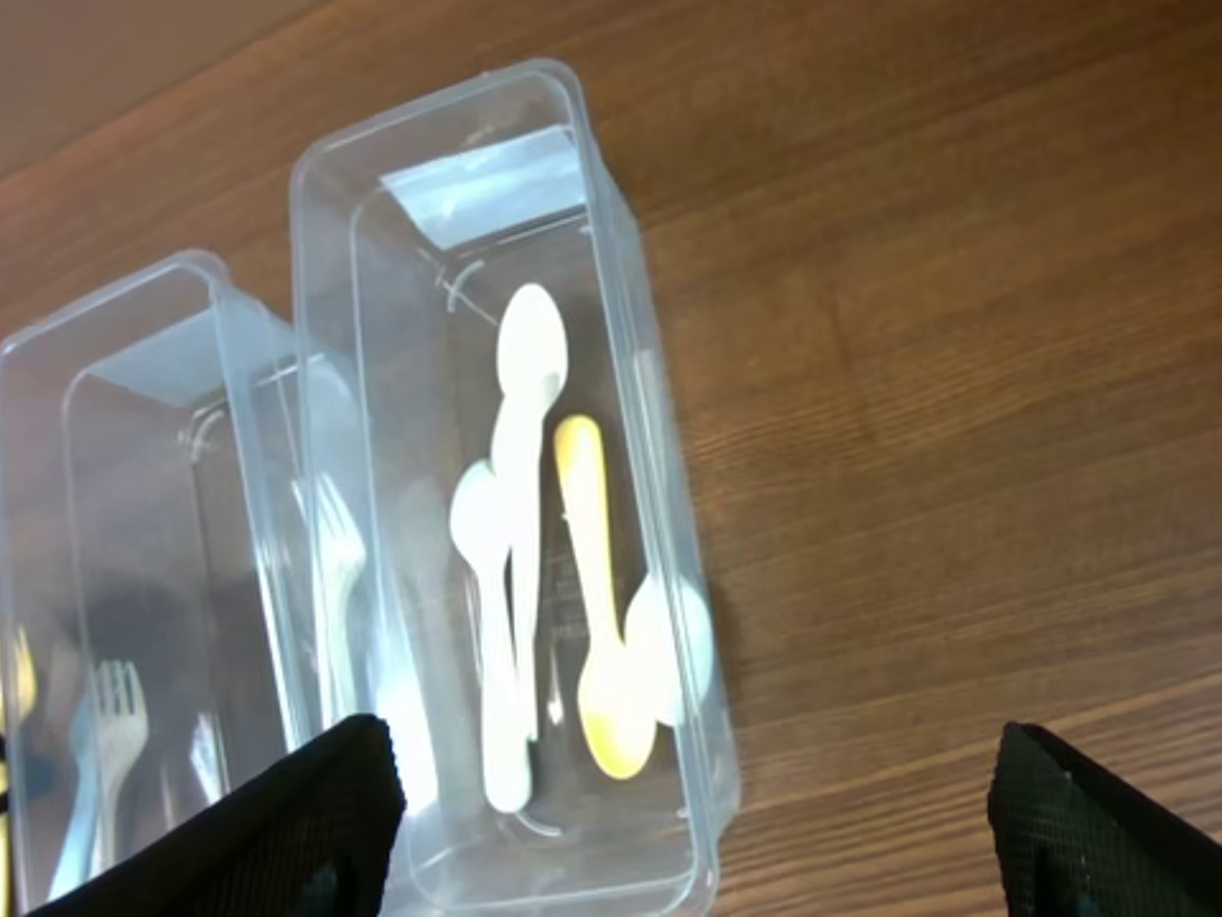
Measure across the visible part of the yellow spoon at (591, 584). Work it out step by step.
Physical size ≈ 16.0 cm
Edge pixels: (561, 424), (629, 779)
Size in pixels = sqrt((629 - 561)^2 + (779 - 424)^2) = 361 px
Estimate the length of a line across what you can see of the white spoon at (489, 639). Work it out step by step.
Physical size ≈ 15.8 cm
Edge pixels: (471, 468), (509, 812)
Size in pixels = sqrt((509 - 471)^2 + (812 - 468)^2) = 346 px
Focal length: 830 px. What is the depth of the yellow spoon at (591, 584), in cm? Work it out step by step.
Depth = focal length * physical size / size in pixels = 830 * 16.0 / 361 = 36.8 cm
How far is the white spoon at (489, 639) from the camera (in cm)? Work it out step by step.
Depth = focal length * physical size / size in pixels = 830 * 15.8 / 346 = 37.9 cm
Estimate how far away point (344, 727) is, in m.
0.087
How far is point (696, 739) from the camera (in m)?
0.300
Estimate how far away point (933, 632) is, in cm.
33.7
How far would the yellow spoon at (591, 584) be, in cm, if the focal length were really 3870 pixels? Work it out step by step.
Depth = focal length * physical size / size in pixels = 3870 * 16.0 / 361 = 171.5 cm
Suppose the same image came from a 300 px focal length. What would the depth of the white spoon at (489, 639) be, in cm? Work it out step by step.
Depth = focal length * physical size / size in pixels = 300 * 15.8 / 346 = 13.7 cm
